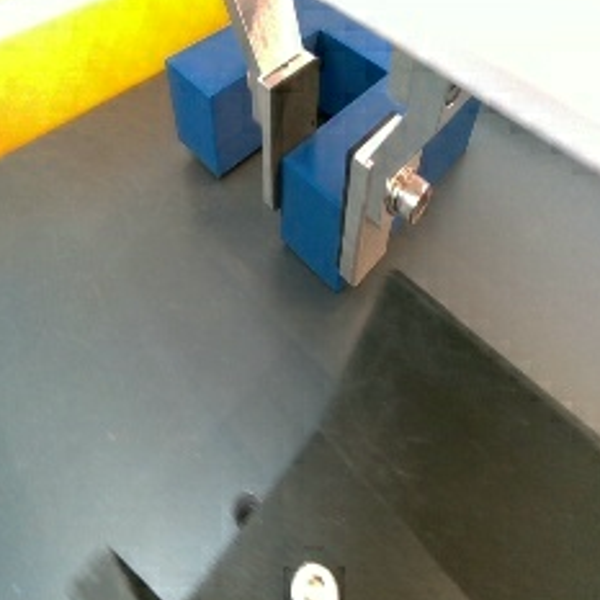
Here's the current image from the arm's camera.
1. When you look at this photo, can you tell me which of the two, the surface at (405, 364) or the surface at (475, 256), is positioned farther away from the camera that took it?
the surface at (475, 256)
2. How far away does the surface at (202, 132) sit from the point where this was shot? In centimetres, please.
18.5 cm
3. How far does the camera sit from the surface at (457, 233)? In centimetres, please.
16.9 cm
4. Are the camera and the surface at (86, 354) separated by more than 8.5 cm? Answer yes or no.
yes
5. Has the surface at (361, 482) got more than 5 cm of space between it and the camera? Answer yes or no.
yes
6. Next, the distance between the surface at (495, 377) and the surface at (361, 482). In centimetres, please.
4.1 cm
